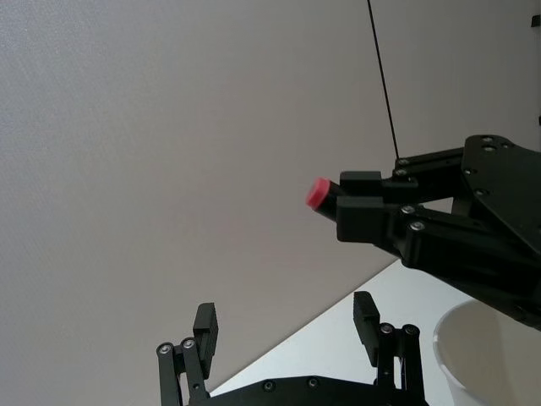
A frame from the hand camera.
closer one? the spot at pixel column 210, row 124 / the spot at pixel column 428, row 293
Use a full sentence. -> Weighing the spot at pixel column 210, row 124 against the spot at pixel column 428, row 293 for camera distance, the nearer is the spot at pixel column 210, row 124.
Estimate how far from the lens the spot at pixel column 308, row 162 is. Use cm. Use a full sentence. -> Looking through the camera, the spot at pixel column 308, row 162 is about 38.3cm away.
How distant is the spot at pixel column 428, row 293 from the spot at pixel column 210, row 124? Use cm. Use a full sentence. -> The spot at pixel column 210, row 124 and the spot at pixel column 428, row 293 are 32.3cm apart.
